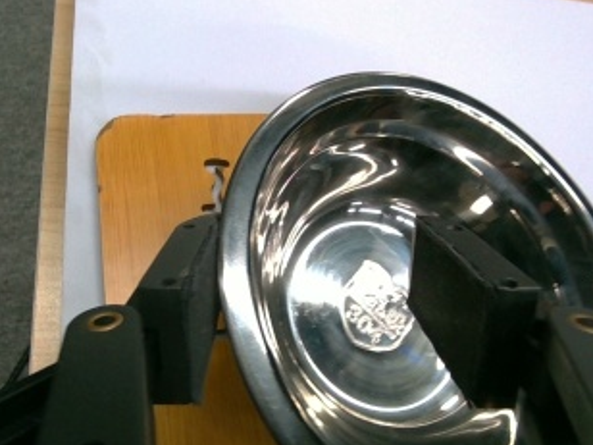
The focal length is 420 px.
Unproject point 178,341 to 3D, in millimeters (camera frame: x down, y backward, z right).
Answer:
(21, -71, -20)

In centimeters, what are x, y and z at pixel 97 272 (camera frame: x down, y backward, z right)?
(1.7, -13.9, -6.8)

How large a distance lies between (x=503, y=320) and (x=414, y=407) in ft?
0.230

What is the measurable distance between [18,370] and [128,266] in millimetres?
754

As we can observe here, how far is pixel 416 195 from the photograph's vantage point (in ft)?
0.551

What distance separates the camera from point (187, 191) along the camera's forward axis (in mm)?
156

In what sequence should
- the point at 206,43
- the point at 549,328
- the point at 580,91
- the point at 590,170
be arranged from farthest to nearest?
the point at 580,91, the point at 590,170, the point at 206,43, the point at 549,328

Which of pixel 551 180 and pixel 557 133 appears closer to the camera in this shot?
pixel 551 180

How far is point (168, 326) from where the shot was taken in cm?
7.0

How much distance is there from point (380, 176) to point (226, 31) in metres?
0.107

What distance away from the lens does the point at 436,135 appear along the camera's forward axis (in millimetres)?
160

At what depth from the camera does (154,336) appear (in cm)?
7.1

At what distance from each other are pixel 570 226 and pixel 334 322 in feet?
0.311

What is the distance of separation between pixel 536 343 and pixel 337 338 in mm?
74

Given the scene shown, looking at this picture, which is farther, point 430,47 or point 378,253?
point 430,47

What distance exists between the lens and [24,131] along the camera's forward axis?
88.1cm

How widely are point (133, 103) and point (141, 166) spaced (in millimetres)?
34

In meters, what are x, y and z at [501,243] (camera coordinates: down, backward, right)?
(0.008, -0.168, 0.081)

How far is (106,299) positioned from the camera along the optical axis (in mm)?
133

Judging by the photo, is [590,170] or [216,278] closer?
[216,278]

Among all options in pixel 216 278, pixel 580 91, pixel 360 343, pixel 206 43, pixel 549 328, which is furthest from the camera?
pixel 580 91

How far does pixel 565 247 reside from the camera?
0.157 meters

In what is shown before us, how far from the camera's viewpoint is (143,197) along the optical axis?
15.0cm
